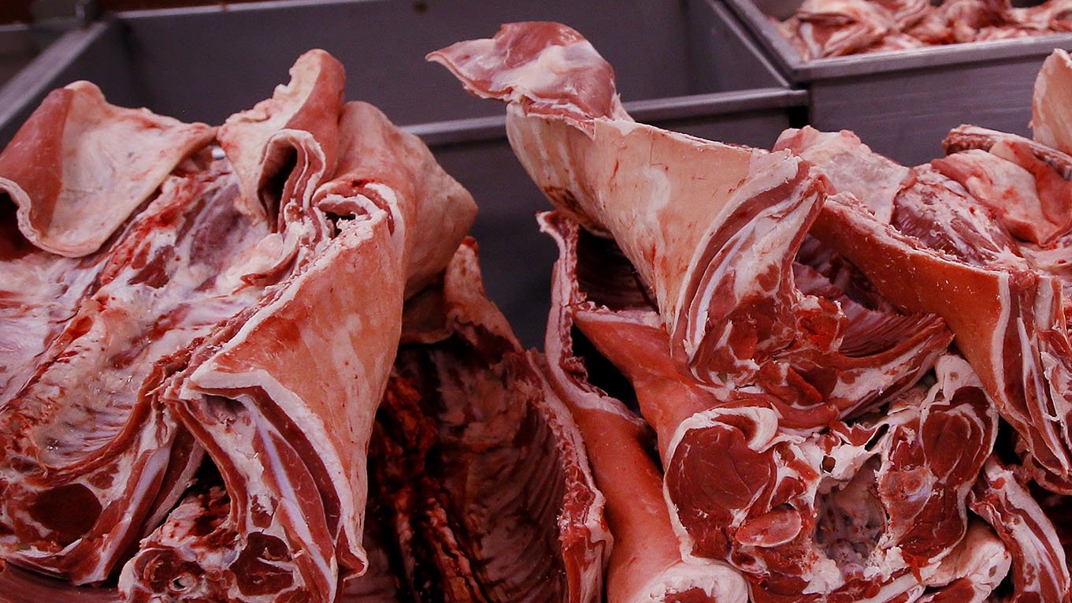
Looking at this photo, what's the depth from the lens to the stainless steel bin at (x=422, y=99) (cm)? 188.9 cm
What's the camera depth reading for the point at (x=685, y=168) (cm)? 80.2 cm
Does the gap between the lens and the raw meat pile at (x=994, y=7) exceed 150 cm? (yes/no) yes
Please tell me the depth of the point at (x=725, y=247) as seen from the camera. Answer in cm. 76.7 cm
